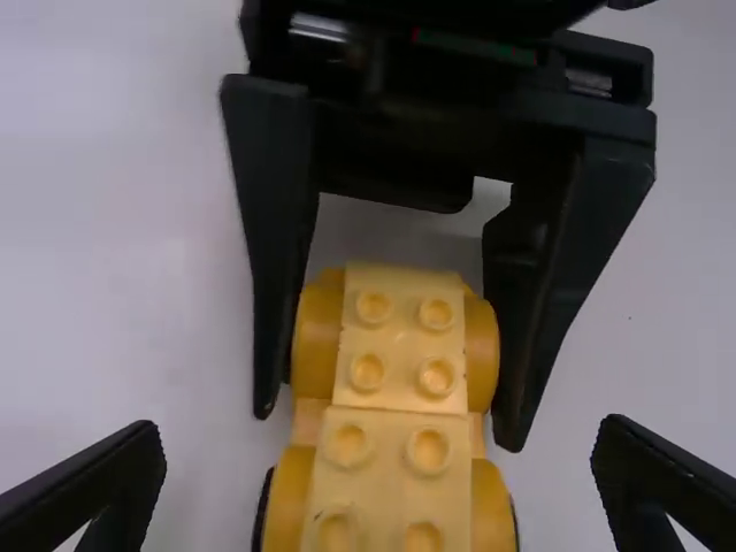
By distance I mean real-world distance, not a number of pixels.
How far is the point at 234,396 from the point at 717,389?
16.7 cm

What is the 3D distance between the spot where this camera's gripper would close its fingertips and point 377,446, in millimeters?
4

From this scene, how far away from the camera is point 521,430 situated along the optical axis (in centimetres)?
11.5

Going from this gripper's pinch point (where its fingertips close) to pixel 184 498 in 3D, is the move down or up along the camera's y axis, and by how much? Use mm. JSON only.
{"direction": "down", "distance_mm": 27}

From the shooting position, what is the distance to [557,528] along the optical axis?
0.131 meters

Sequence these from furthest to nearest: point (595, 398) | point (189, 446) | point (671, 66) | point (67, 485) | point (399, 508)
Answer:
point (671, 66) → point (595, 398) → point (189, 446) → point (399, 508) → point (67, 485)

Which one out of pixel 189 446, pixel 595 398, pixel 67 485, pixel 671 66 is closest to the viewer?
pixel 67 485

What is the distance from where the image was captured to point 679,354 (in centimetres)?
16.4

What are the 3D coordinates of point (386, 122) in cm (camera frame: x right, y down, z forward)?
(0.2, -3.6, 10.3)

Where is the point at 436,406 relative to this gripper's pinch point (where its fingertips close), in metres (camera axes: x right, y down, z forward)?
(0.013, -0.005, 0.011)

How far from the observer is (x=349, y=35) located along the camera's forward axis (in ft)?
0.336

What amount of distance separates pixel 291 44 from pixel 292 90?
0.017 m

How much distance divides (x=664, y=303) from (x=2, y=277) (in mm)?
240

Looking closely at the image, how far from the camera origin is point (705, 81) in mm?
253

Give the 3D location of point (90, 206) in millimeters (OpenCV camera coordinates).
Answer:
(-108, -28, 167)

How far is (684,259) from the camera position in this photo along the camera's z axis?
187 millimetres

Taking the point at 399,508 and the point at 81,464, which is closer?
the point at 81,464

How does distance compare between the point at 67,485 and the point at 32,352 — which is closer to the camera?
the point at 67,485

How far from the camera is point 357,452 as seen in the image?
0.321 feet

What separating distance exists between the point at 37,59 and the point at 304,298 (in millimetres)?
187

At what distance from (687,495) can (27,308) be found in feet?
0.594

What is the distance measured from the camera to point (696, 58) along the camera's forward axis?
264 mm

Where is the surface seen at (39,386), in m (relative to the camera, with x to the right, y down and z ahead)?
(-0.102, 0.032, 0.134)

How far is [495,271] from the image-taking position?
0.466 ft

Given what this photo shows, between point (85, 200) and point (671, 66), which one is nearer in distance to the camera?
point (85, 200)

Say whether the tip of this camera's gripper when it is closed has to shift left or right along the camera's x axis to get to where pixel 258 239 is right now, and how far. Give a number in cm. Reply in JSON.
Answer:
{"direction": "left", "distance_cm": 2.8}

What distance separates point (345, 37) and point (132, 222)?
11.0cm
